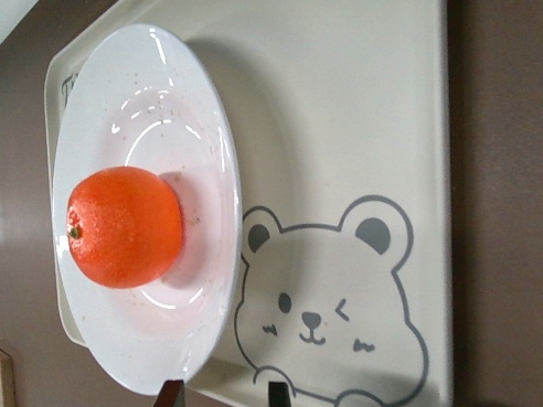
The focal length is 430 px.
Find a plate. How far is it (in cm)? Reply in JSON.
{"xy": [145, 109], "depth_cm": 29.0}
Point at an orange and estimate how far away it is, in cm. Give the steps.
Pixel: (125, 222)
Endpoints: (118, 166), (130, 287)
Size in the image = sqrt((130 - 118)^2 + (287 - 166)^2) = 122 px
Real size ≈ 7.3 cm
Distance from the camera = focal length * real size / size in the image = 430 * 7.3 / 122 = 25.7 cm
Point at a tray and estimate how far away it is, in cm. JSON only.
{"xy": [329, 76], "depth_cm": 19.8}
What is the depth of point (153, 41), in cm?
25.0
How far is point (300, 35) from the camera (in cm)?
20.7
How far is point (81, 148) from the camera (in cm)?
33.3
